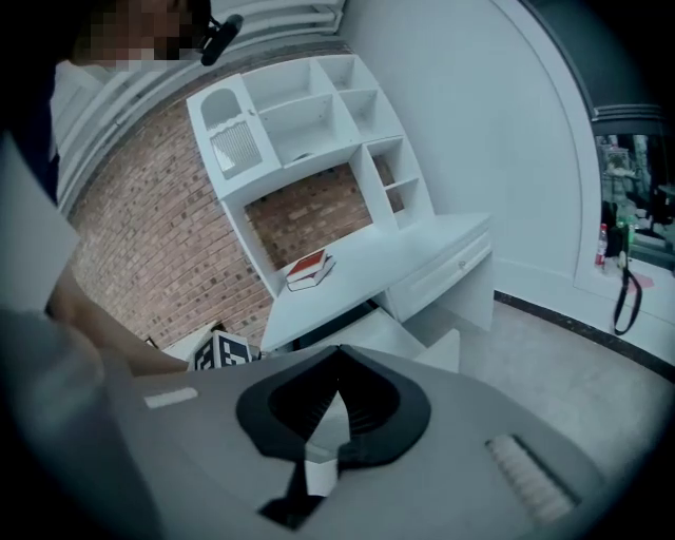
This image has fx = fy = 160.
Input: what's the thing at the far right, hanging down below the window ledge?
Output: A black strap loop.
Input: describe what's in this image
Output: A fisheye view over a gripper shows a white desk with a shelving hutch against a brick-patterned wall, with a person partly visible at the left.
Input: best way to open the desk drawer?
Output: Grip its knob and pull straight out.
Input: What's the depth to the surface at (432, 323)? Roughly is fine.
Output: 42 inches
